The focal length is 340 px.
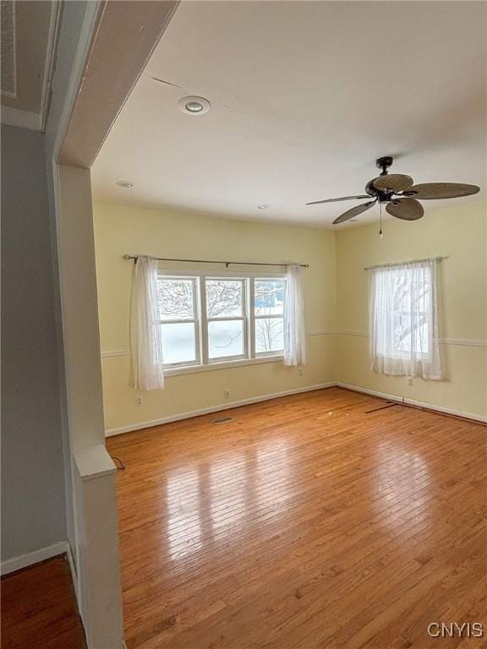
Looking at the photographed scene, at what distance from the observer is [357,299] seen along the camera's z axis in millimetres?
5523

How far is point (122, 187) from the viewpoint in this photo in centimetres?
326

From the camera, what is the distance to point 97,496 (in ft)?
4.30

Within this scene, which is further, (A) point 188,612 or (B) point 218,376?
(B) point 218,376

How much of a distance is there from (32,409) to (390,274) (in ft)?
15.0

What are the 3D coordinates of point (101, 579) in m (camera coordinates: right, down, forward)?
(-0.57, 1.02, 1.35)

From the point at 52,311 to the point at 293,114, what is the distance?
1.84 metres

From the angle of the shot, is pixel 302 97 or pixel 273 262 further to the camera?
pixel 273 262

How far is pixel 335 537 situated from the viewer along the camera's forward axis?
2.15 metres

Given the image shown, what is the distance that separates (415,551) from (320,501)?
690mm

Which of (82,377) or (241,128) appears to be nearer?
(82,377)

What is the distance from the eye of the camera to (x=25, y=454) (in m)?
1.92

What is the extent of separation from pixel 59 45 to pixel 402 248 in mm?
4523

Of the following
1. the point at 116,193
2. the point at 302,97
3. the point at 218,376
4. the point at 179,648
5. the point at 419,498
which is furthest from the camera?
the point at 218,376

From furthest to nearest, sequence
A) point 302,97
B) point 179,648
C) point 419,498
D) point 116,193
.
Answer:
point 116,193
point 419,498
point 302,97
point 179,648

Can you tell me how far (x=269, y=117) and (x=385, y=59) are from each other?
71cm

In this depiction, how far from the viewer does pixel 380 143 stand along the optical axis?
247 cm

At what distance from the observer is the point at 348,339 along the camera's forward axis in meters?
5.74

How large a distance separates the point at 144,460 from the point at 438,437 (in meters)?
3.11

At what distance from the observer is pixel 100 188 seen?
3295mm

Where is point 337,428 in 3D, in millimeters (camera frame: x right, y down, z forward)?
(1124, 1235, 4039)

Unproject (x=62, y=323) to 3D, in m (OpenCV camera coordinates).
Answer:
(-0.87, -0.01, 1.63)

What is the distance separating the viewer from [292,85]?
1780 millimetres
